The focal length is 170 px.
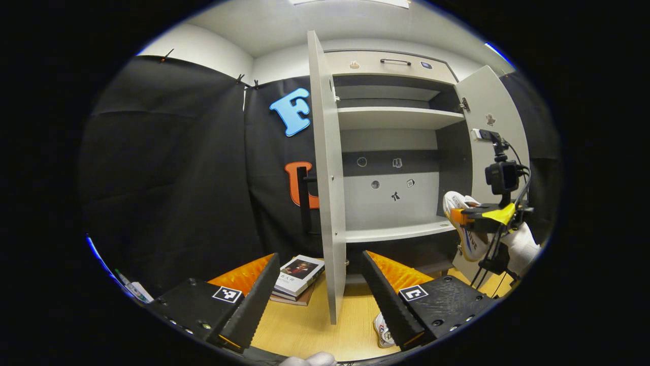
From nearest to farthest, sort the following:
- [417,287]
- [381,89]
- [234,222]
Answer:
[417,287] < [381,89] < [234,222]

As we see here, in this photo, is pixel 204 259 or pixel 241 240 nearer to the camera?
pixel 204 259

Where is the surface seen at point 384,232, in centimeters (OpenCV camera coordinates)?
(20.5, 18.7, 50.7)

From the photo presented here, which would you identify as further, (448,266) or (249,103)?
(249,103)

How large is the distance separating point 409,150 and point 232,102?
3.456 ft

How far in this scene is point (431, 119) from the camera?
450 mm

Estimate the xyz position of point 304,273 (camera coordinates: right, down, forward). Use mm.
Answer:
(-80, 418, 578)

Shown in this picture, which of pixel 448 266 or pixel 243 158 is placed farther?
pixel 243 158

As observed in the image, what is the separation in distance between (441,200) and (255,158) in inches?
40.04

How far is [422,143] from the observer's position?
0.608 meters

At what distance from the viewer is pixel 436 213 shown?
0.634 metres

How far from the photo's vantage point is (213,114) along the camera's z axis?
67.8cm

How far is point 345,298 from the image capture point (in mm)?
501

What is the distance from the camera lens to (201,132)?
2.064 feet

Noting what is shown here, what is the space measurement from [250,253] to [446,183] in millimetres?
1168

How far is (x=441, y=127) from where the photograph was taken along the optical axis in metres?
0.533

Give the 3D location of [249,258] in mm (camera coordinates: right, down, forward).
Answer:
(-478, 538, 863)

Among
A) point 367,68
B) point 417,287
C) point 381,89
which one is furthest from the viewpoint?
point 381,89

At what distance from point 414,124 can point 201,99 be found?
3.492 ft

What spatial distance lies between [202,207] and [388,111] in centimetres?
91.4

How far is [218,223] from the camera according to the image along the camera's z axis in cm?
71.5

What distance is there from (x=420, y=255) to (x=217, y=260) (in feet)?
3.332

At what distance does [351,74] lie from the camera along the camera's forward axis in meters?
0.425
